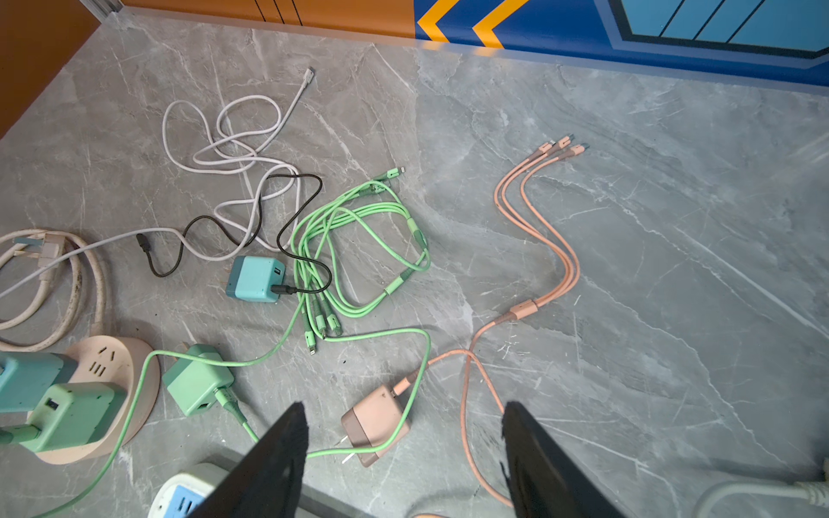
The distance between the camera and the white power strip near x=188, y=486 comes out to 0.232 m.
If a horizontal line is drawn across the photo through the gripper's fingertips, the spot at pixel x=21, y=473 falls below it.
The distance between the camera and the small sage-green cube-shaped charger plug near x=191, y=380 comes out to 0.263 m.
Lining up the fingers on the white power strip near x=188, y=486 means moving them 0.171 m left and 0.176 m down.
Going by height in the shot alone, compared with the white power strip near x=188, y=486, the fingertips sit higher.
